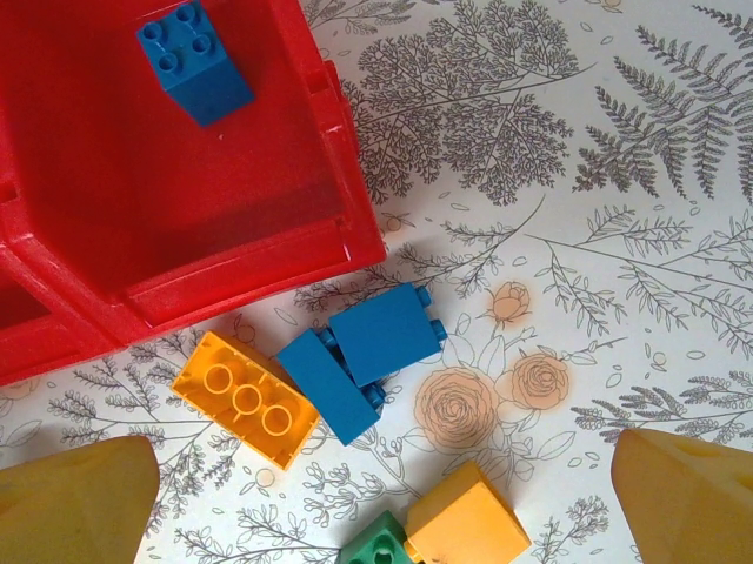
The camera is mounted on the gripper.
If the blue lego at [194, 69] and the small blue square brick at [348, 408] traded places in a tray, with the blue lego at [194, 69] moving to where the small blue square brick at [348, 408] is, which way in the image would the blue lego at [194, 69] move, left or right? right
If the arm adds an item to the right end of the row formed by the blue lego at [194, 69] and the small blue square brick at [348, 408], which one does it go next to, the small blue square brick at [348, 408] or the blue lego at [194, 69]? the small blue square brick
Scrolling through this picture from its upper end, which of the orange-yellow cube at [237, 387] or the blue lego at [194, 69] do you come across first? the blue lego
